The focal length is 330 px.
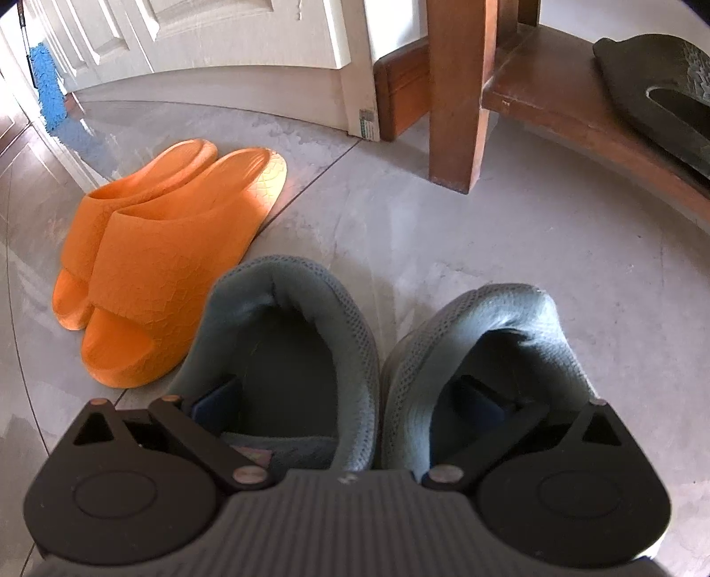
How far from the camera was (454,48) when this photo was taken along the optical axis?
153 mm

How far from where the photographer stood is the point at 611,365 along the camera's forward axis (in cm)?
16.9

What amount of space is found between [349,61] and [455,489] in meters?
0.305

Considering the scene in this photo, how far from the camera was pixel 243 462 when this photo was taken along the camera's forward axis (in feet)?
0.205

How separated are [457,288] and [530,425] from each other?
145 mm

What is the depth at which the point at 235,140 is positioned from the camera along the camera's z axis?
1.134 ft

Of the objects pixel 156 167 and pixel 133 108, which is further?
pixel 133 108

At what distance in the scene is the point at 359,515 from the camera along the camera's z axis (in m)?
0.049

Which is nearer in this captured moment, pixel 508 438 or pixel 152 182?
pixel 508 438

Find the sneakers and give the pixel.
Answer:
[289, 355]

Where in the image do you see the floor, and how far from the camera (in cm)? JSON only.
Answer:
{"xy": [488, 248], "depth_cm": 22.4}

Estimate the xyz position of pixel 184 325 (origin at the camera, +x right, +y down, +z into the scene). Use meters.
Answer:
(-0.115, 0.013, 0.206)

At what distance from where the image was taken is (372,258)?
0.762 ft

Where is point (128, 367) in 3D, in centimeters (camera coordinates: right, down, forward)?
(-15.5, 4.2, 18.8)

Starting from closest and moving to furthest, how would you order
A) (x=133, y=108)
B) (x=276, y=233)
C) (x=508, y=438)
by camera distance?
1. (x=508, y=438)
2. (x=276, y=233)
3. (x=133, y=108)

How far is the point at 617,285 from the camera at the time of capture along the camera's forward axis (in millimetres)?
194

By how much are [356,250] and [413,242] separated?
4.2 cm

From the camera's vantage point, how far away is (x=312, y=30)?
20.3 cm

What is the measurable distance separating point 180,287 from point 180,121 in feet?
1.281
